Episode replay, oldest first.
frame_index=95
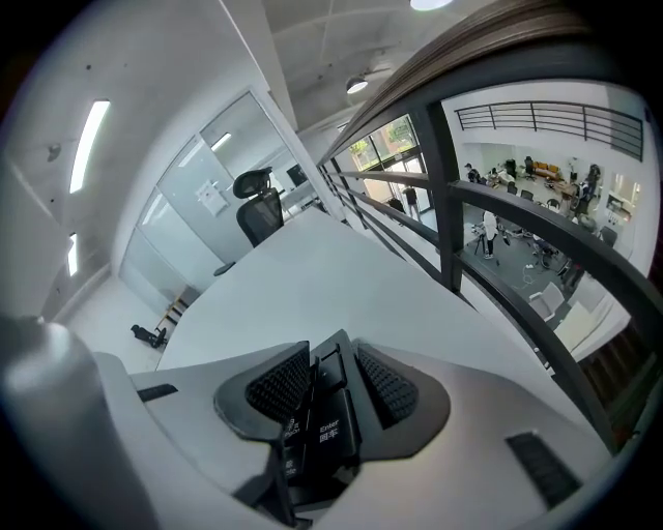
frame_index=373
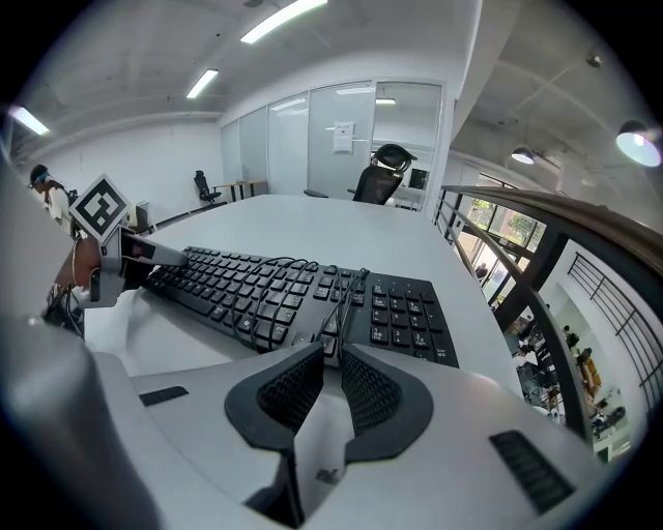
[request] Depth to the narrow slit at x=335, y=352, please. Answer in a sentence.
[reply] The range from the camera to the narrow slit at x=335, y=352 is 0.111 meters.
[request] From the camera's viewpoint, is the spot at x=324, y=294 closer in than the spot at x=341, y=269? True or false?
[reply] True.
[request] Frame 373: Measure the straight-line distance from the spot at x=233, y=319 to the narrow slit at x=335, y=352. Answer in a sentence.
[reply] The segment joining the spot at x=233, y=319 and the narrow slit at x=335, y=352 has a length of 0.097 meters.
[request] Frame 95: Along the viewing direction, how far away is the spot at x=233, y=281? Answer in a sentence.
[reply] From where the picture was taken, the spot at x=233, y=281 is about 0.509 meters away.
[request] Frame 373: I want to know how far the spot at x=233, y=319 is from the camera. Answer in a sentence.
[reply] The camera sees the spot at x=233, y=319 at a depth of 0.128 meters.
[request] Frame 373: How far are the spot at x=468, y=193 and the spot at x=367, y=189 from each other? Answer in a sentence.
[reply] The vector from the spot at x=468, y=193 to the spot at x=367, y=189 has a length of 0.723 meters.
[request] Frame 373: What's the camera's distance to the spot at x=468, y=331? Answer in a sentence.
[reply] From where the picture was taken, the spot at x=468, y=331 is about 0.147 meters away.
